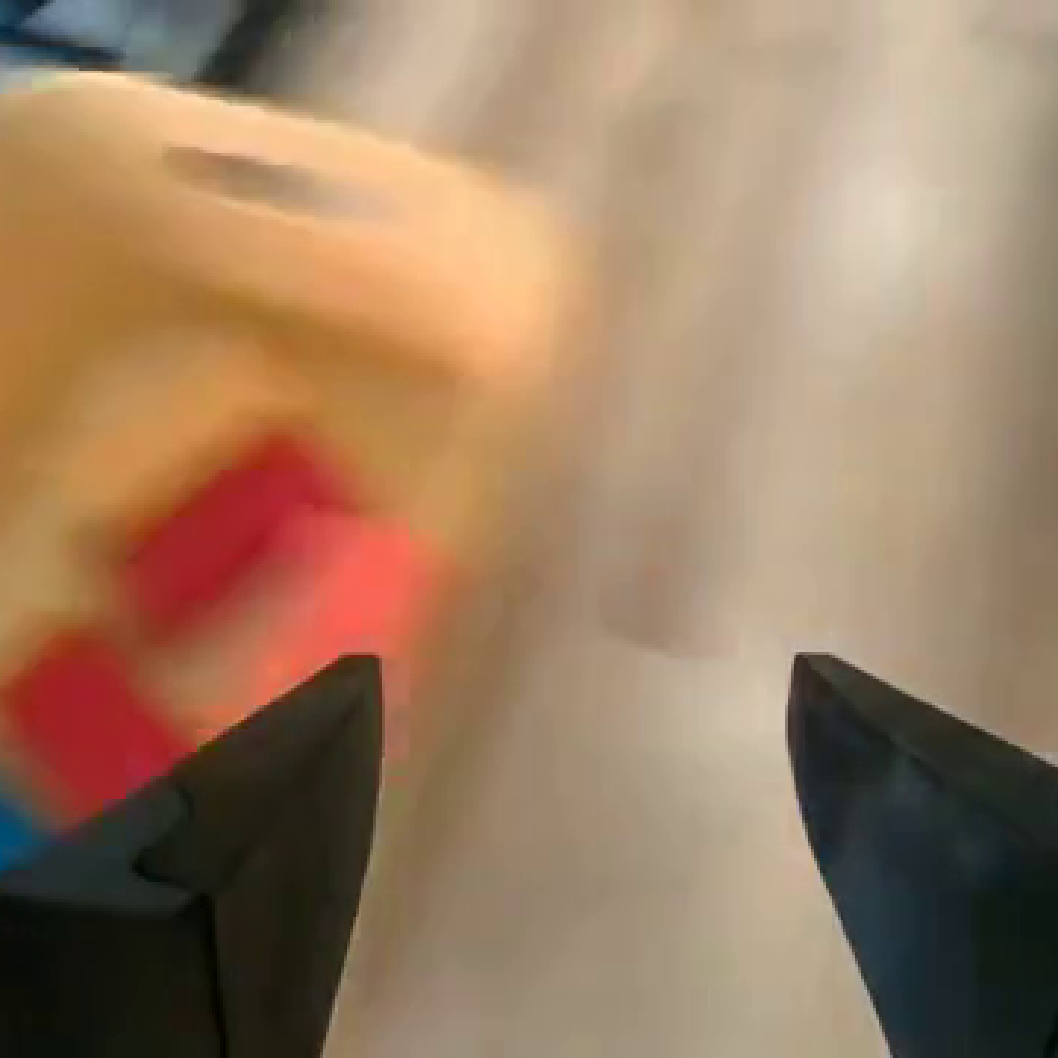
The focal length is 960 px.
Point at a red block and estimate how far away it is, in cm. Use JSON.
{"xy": [101, 745], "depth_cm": 21.0}
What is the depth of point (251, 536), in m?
0.230
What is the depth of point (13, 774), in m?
0.212
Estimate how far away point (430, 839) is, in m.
0.217
